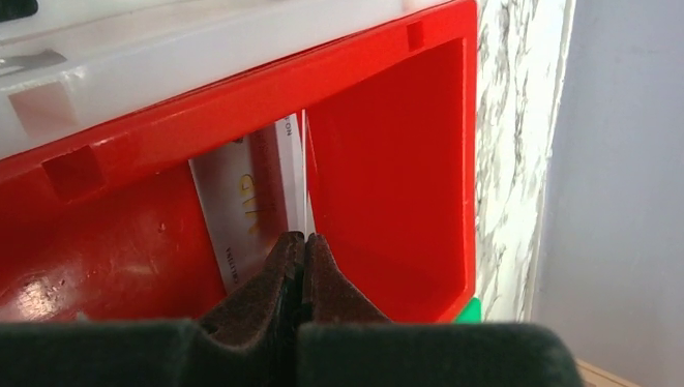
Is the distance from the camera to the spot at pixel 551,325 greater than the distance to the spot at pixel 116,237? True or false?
True.

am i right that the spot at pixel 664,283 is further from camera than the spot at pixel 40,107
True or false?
True.

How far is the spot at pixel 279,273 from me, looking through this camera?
10.3 cm.

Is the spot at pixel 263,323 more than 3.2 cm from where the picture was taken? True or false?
True.

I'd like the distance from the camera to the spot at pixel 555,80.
44.0 cm.

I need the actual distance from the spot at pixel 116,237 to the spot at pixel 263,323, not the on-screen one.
9.6 cm.

